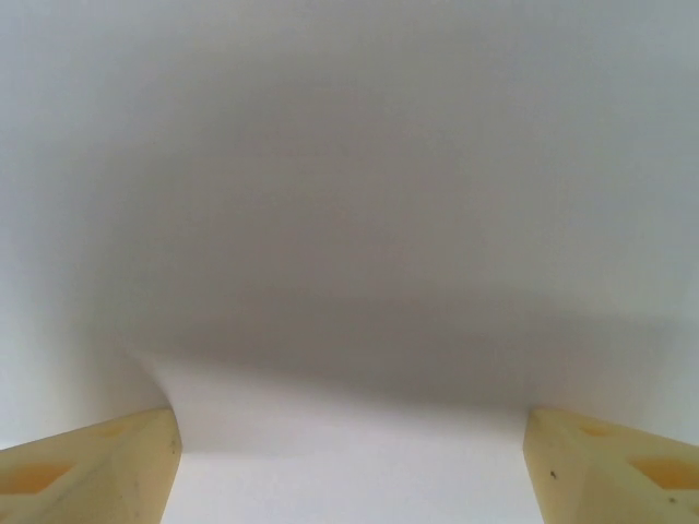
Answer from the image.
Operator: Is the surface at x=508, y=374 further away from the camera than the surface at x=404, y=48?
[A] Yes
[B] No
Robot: [A]
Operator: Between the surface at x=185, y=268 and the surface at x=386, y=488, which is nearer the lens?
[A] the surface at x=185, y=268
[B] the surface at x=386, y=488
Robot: [A]
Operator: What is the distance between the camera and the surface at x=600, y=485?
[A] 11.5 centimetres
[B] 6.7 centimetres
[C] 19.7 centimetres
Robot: [B]
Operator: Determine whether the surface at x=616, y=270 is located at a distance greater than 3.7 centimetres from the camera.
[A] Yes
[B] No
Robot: [A]
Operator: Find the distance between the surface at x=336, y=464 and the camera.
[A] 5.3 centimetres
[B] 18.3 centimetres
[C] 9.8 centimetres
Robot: [C]
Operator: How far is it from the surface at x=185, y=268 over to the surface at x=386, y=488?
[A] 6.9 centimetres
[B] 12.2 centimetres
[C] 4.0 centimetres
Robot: [A]
